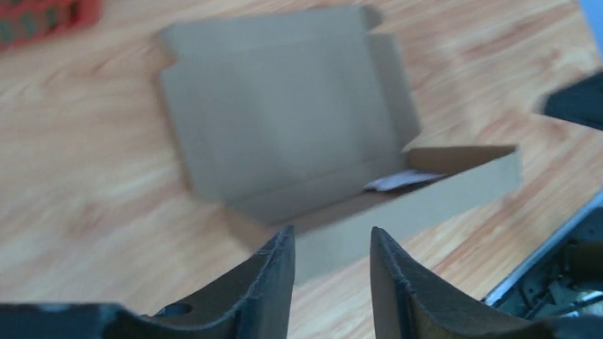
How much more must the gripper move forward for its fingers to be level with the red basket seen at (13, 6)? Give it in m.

0.146 m

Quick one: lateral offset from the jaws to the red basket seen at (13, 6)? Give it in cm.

18.9 cm left

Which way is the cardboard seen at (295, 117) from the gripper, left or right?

left

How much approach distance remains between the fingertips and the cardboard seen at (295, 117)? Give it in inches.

8.1 in

